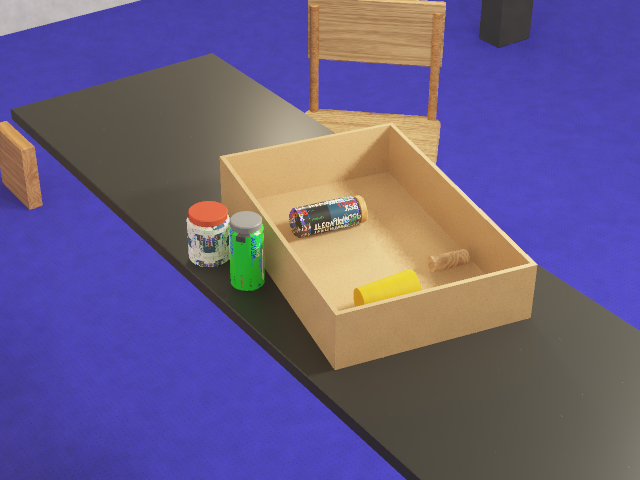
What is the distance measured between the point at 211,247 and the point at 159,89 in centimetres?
82.3

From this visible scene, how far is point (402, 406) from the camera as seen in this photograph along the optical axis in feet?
6.721

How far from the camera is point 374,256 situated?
2.424 meters

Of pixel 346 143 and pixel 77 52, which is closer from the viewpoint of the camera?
pixel 346 143

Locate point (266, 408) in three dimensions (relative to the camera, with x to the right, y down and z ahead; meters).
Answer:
(-0.150, 0.471, 3.385)

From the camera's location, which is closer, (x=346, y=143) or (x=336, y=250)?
(x=336, y=250)

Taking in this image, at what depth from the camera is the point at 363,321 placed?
2.096 m

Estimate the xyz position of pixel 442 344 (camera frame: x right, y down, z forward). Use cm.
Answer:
(22.2, 18.9, 219.2)

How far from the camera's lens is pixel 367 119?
3859 millimetres

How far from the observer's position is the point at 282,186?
2616 millimetres

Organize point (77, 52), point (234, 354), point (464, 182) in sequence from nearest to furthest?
point (234, 354), point (464, 182), point (77, 52)

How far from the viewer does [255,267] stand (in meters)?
2.293

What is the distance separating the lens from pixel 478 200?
4.336 metres

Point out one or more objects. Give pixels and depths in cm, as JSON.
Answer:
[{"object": "cylinder", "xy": [448, 260], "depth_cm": 237.0}]

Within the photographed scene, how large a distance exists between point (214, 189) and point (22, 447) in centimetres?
106.1

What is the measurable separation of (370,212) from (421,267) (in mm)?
225

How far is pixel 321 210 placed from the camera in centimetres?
245.8

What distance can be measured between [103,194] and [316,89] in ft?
4.469
